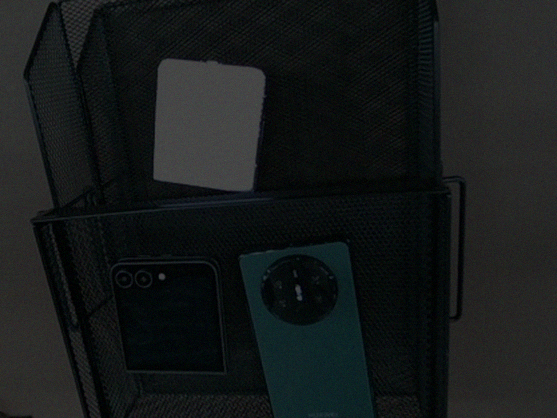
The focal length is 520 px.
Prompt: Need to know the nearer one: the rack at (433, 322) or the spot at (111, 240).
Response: the rack at (433, 322)

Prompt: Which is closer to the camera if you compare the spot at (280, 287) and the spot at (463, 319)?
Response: the spot at (280, 287)

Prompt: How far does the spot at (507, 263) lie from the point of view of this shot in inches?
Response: 17.6 inches

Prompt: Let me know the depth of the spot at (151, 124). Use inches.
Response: 17.4 inches

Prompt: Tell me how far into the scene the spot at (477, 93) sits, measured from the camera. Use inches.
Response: 16.3 inches

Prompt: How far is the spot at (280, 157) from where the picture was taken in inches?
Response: 17.3 inches

